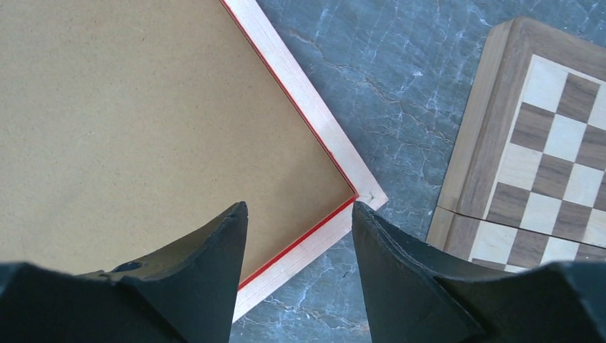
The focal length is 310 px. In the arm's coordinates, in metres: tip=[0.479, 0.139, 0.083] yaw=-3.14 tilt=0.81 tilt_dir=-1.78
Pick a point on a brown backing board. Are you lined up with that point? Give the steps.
Brown backing board: at (156, 132)
Where the gripper would land, going straight down: (281, 189)
Offset right in the picture ≈ -0.077 m
Offset up in the picture ≈ 0.038 m
Picture right, in the arm's axes = (cos(yaw), sin(yaw)) = (cos(-3.14), sin(-3.14)) = (-1.000, -0.002)
Picture up, in the arm's axes = (-sin(yaw), cos(yaw)) = (0.002, -1.000)
Move = offset right × picture right + offset up × picture up = -0.077 × (-1.000, -0.002) + 0.038 × (0.002, -1.000) = (0.077, -0.038) m
New position = tip + move = (0.479, 0.139) + (0.077, -0.038) = (0.556, 0.101) m
Length of the move = √(0.077² + (-0.038)²) = 0.086 m
Lined up (within 0.02 m)? 0.086 ≥ 0.02, so no
